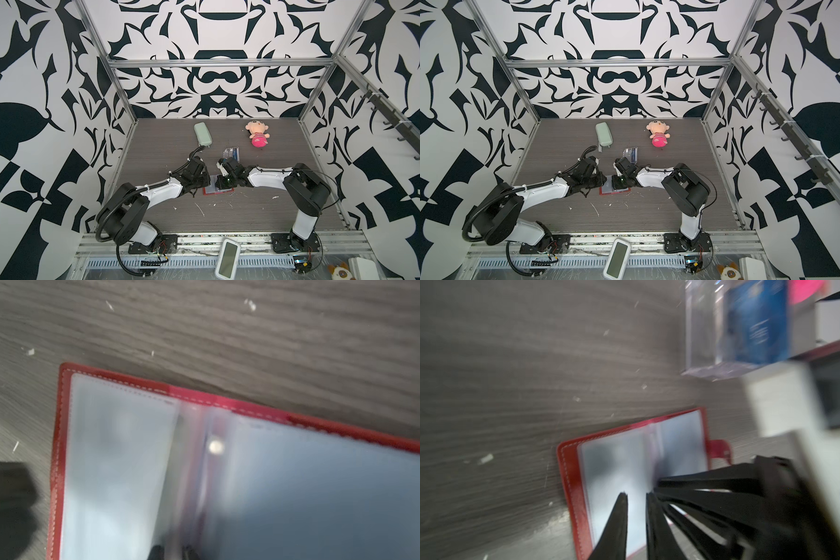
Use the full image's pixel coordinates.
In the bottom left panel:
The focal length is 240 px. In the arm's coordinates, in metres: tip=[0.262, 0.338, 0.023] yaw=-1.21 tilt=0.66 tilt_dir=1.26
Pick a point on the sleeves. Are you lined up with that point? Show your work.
Sleeves: pixel (351, 518)
Where the gripper would land, going straight down: (175, 554)
Gap right in the image ≈ 0.055 m
Gap up in the image ≈ 0.025 m
Image right, in the arm's axes = (cos(yaw), sin(yaw)) = (cos(-1.21), sin(-1.21)) = (0.353, -0.936)
Image up, in the arm's axes = (-sin(yaw), cos(yaw)) = (0.936, 0.353)
Move = gap right · image right + gap up · image up = 0.055 · (0.353, -0.936) + 0.025 · (0.936, 0.353) = (0.043, -0.043) m
New position = tip + move = (0.262, 0.338) + (0.043, -0.043) = (0.305, 0.295) m
Length of the move = √(0.043² + (-0.043)²) = 0.061 m
Lined up (within 0.02 m)? 0.061 ≥ 0.02, so no
